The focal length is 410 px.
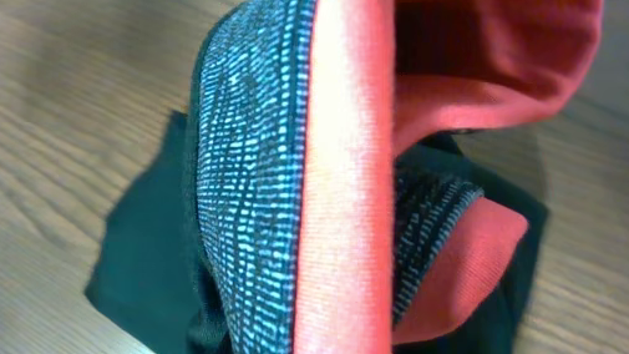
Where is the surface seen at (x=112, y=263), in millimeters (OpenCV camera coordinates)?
(-135, 58, 262)

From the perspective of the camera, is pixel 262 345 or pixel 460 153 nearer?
pixel 262 345

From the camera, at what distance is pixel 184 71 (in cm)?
28.4

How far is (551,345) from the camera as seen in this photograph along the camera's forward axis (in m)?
0.220

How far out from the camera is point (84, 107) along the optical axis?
29.2cm

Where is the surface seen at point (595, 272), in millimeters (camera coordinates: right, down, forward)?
(152, 52, 224)

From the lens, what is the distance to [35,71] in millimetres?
305

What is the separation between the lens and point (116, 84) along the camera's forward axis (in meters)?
0.291

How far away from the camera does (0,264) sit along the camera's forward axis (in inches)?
11.04

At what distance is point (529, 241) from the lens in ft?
0.754

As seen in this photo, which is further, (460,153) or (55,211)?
(55,211)

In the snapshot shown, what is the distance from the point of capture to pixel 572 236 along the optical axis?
0.749ft

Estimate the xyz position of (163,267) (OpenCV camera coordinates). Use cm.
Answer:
(-9.7, 5.8, 25.3)

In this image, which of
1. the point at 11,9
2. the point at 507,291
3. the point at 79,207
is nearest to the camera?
the point at 507,291

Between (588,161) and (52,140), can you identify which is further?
(52,140)

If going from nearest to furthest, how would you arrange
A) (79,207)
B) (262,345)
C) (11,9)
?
(262,345), (79,207), (11,9)

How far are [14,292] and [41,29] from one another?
0.204 meters

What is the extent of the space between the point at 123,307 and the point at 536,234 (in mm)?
256

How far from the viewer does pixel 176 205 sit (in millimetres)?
261

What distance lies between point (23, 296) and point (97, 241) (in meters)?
0.070

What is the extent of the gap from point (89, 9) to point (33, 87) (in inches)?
2.96

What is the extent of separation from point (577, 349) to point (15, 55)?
0.433 m

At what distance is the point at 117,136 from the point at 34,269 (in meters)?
0.113
